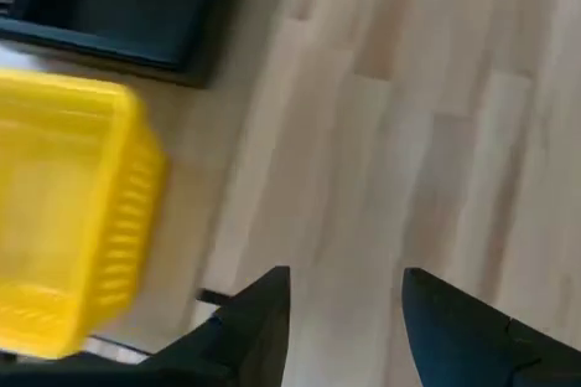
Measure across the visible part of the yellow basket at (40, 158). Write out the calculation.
Real size ~ 11.8 cm
Edges: (9, 348), (46, 74)
Size in the image = sqrt((46 - 9)**2 + (348 - 74)**2) = 276 px
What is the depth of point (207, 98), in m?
0.233
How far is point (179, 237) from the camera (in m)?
0.223
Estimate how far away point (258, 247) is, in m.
0.369
